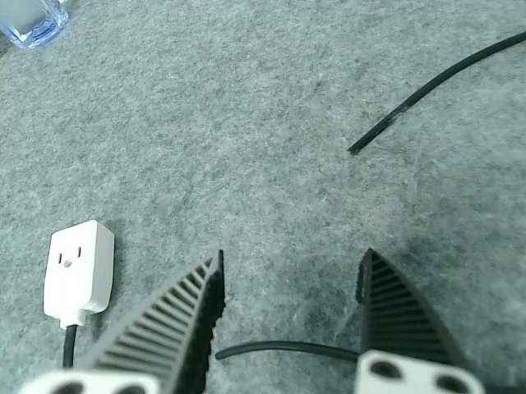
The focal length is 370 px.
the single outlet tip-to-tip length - 1.9 inches
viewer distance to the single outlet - 6.9 inches
